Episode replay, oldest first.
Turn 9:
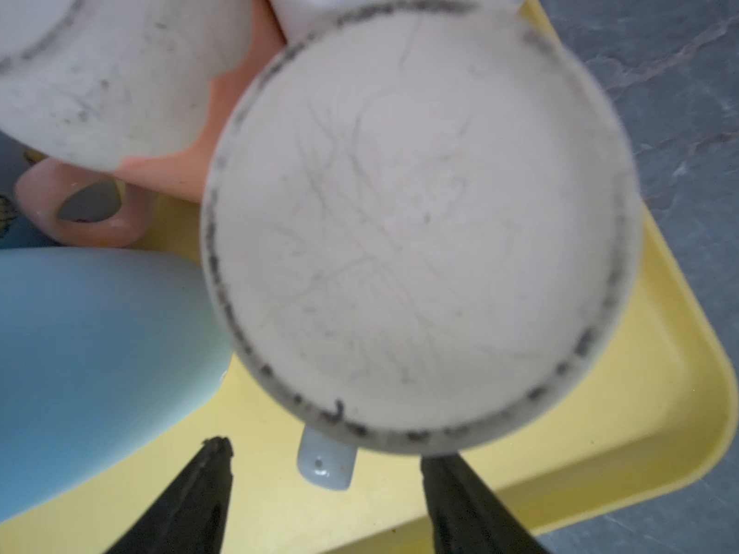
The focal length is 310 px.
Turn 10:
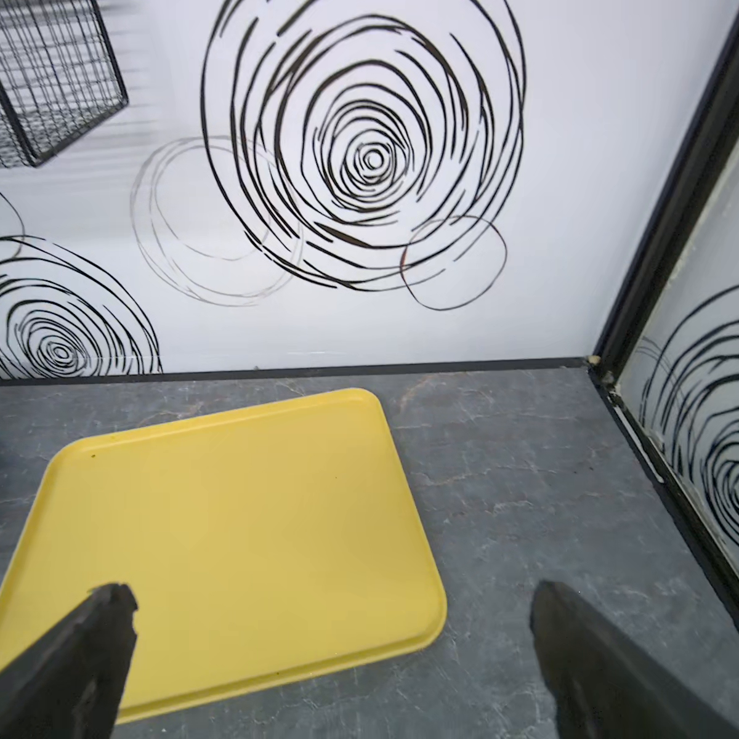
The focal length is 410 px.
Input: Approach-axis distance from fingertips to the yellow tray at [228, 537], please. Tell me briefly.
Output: The yellow tray at [228, 537] is 22.3cm ahead.
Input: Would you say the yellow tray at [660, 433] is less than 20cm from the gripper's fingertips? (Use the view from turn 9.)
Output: Yes
